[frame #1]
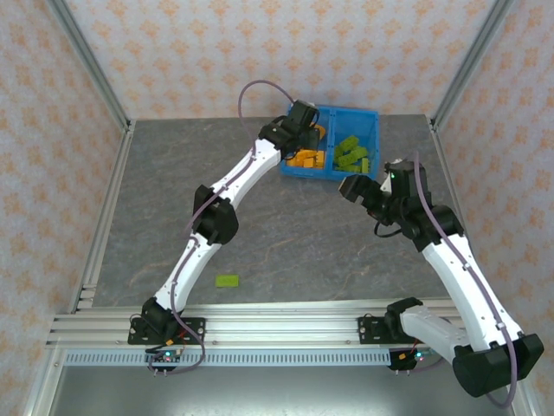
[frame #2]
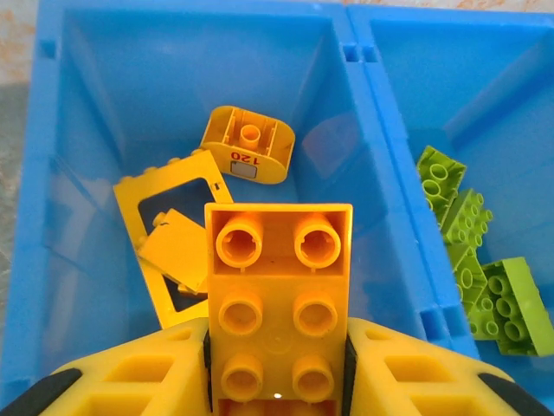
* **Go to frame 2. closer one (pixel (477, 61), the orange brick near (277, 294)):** The orange brick near (277, 294)
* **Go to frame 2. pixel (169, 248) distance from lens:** 18.5 cm
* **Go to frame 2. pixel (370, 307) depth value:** 16.7 cm
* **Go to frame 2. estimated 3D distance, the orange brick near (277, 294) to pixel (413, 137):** 26.5 cm
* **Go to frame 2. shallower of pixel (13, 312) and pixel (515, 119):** Pixel (13, 312)
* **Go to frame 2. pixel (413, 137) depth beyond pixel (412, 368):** 22.7 cm
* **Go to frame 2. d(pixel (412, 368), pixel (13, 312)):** 11.8 cm
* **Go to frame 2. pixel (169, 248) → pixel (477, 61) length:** 23.8 cm
